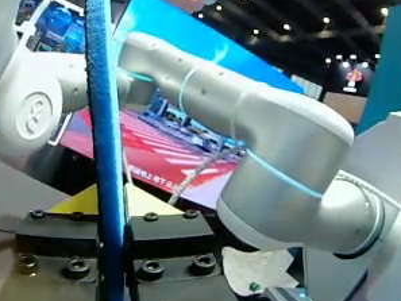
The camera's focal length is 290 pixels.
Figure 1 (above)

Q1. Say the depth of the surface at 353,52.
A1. 6.84 meters.

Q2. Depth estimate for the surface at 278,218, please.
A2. 0.32 meters.

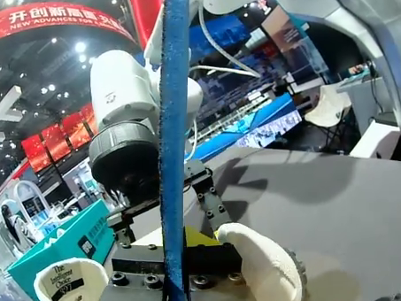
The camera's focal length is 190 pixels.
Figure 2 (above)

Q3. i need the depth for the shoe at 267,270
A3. 0.09 meters.

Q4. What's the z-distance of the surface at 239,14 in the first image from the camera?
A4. 7.22 meters.

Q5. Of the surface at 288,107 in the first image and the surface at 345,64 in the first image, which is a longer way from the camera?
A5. The surface at 345,64 in the first image.

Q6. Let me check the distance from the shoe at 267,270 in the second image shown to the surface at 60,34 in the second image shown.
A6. 5.24 meters.

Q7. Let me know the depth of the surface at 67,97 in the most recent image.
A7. 5.26 meters.

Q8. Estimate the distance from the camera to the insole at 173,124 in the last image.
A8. 0.07 meters.

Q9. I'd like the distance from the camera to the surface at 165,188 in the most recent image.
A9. 0.07 meters.

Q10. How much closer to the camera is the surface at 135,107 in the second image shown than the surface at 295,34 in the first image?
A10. 7.29 meters.

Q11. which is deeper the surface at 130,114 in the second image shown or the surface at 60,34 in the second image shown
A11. The surface at 60,34 in the second image shown.

